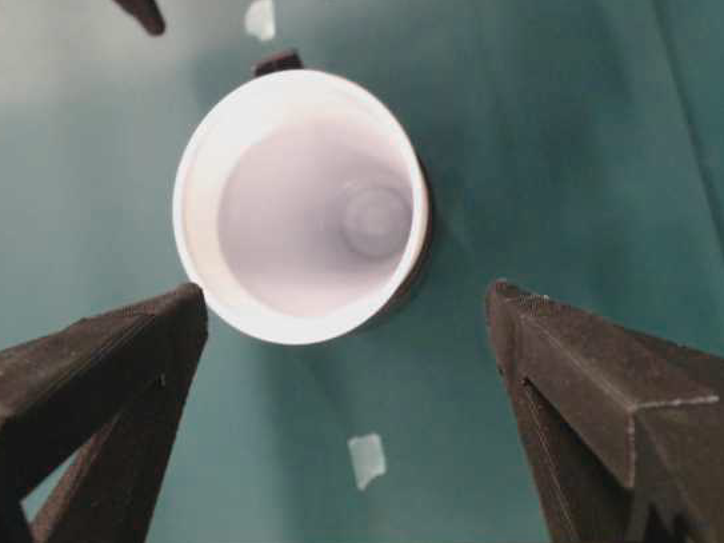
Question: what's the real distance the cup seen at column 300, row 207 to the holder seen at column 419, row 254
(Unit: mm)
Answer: About 68 millimeters.

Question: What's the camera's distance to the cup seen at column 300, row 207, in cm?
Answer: The camera is 31.3 centimeters from the cup seen at column 300, row 207.

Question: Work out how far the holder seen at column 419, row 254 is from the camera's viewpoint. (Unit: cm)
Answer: Estimated at 26.0 centimeters.

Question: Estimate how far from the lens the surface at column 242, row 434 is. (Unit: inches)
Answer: 13.2 inches, roughly.

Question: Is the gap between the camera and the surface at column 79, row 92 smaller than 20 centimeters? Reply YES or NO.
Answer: NO

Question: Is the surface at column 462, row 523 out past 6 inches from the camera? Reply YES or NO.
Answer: YES

